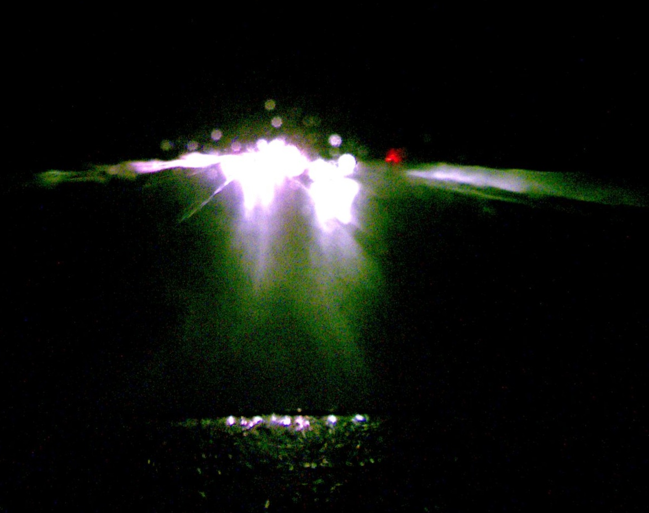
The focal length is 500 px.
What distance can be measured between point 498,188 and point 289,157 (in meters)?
60.5

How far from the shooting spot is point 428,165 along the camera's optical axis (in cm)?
2222

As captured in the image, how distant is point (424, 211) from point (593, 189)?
365cm

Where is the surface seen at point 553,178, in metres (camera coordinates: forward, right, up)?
(13.15, 5.56, 1.95)

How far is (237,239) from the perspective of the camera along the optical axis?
972 centimetres

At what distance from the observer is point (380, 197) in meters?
17.5

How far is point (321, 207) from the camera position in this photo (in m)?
14.8

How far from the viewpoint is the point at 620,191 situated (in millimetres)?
10871

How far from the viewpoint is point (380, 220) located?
12.1 m

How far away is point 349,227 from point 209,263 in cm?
417

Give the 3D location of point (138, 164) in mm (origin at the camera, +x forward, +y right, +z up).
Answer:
(35114, -13552, 6465)

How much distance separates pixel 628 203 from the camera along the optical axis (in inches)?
420

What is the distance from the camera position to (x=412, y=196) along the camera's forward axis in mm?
17563

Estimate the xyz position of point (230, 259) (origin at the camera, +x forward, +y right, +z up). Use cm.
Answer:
(795, -146, -7)

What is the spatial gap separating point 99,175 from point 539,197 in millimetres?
22278

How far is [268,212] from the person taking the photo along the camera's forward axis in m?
13.7

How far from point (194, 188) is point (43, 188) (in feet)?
22.5

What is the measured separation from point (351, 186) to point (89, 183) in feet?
46.2
